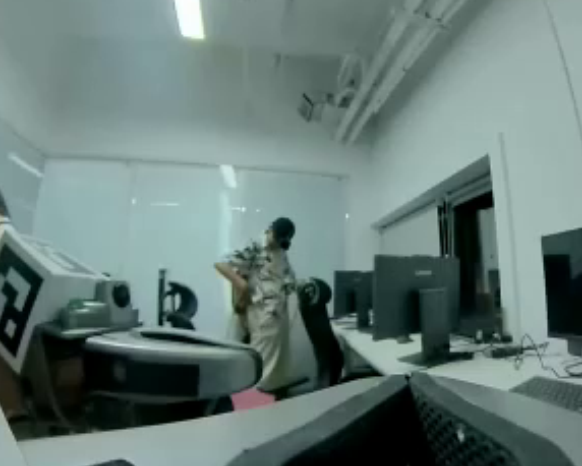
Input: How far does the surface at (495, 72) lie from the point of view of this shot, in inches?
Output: 53.7in.
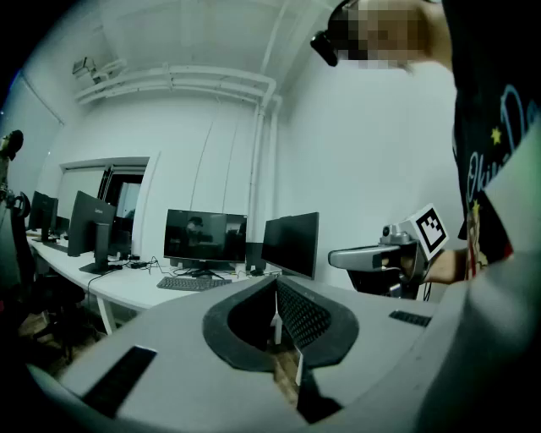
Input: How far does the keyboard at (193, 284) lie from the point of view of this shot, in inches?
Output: 23.7in.
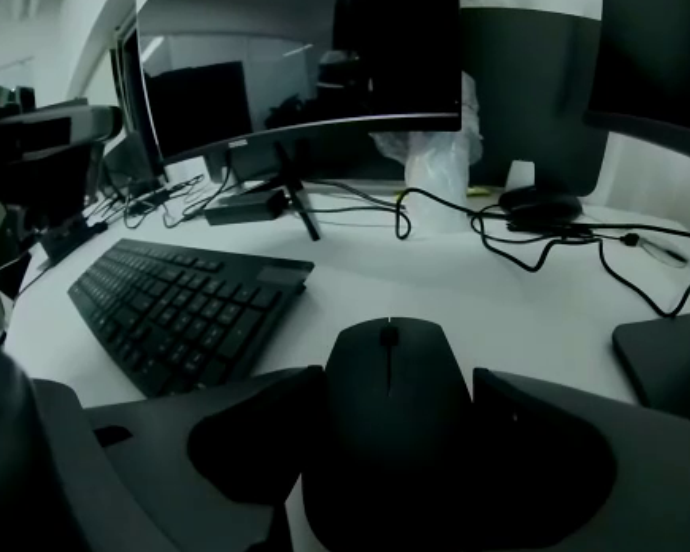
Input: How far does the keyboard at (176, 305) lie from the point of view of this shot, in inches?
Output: 7.0in.
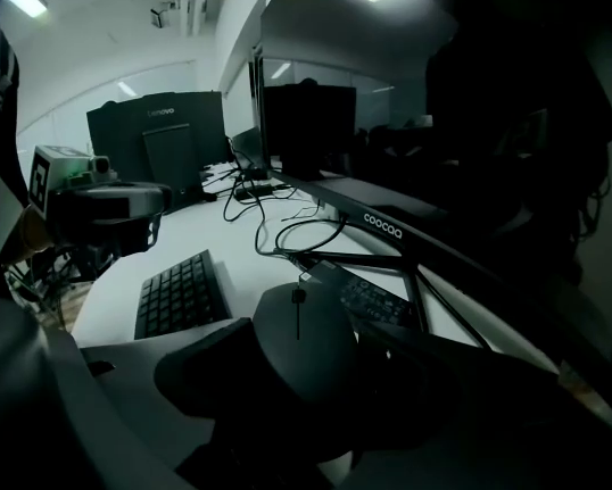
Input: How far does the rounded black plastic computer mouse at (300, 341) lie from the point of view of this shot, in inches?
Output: 3.3in.
